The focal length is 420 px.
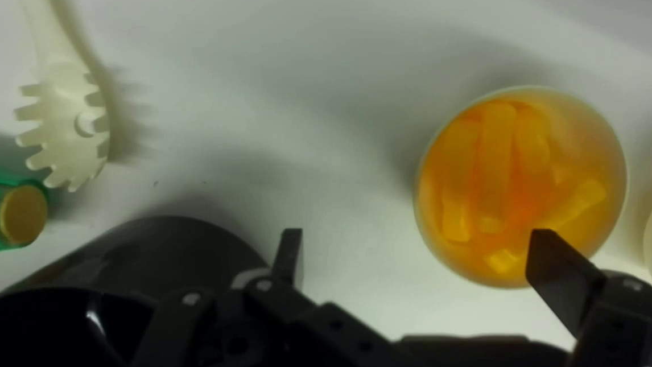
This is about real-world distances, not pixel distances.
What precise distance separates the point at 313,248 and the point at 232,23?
4.32 inches

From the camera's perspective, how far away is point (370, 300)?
0.212m

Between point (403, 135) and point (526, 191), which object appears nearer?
point (526, 191)

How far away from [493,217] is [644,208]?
0.296 feet

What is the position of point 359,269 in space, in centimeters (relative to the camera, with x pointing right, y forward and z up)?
(1.7, 20.7, -4.3)

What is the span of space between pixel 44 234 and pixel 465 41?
219 mm

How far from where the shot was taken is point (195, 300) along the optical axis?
0.107 meters

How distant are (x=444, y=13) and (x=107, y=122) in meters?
0.154

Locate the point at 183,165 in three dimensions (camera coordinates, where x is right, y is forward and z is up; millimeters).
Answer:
(-67, 198, 9)

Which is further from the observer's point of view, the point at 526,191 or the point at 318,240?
the point at 318,240

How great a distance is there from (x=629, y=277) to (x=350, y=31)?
13.5 centimetres

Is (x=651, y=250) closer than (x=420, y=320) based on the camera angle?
Yes

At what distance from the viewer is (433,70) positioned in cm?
18.4

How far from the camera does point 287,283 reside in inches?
4.88

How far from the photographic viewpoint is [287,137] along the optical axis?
19.3cm

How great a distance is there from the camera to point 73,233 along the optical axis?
208 mm

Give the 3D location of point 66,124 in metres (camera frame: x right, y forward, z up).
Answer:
(-0.113, 0.184, 0.025)

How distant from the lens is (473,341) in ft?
0.313

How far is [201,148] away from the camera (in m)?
0.196

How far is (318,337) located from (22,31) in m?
0.191

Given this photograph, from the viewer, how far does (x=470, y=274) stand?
0.166 metres
